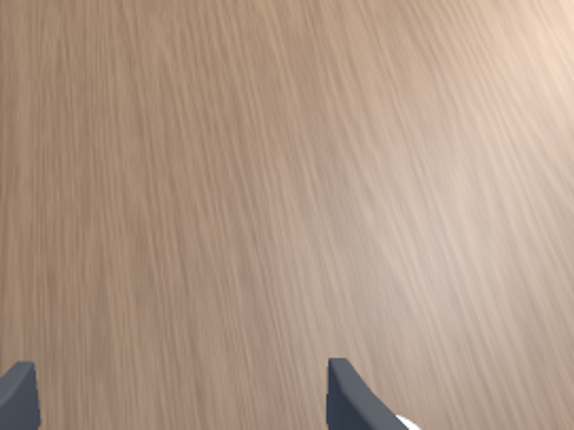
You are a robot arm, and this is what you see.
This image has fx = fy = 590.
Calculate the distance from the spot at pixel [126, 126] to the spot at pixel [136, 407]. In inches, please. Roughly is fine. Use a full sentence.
The real-world distance between the spot at pixel [126, 126] and the spot at pixel [136, 407] is approximately 5 inches.
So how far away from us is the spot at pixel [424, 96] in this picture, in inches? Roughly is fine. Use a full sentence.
The range from the camera to the spot at pixel [424, 96] is 10 inches.
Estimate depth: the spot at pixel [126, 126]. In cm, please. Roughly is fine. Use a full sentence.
The spot at pixel [126, 126] sits 26 centimeters from the camera.
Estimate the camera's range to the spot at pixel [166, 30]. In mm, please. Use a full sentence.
The distance between the lens and the spot at pixel [166, 30] is 290 millimeters.
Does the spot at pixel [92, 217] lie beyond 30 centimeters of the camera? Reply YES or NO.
NO
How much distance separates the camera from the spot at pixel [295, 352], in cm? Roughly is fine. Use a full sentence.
The camera sees the spot at pixel [295, 352] at a depth of 21 centimeters.
